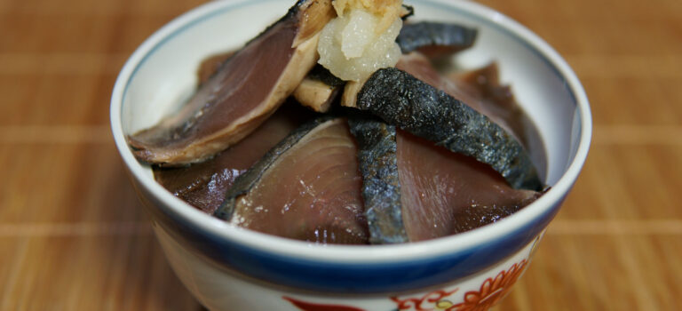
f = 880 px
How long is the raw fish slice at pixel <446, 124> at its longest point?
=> 0.051 metres
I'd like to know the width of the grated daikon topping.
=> 0.020 metres
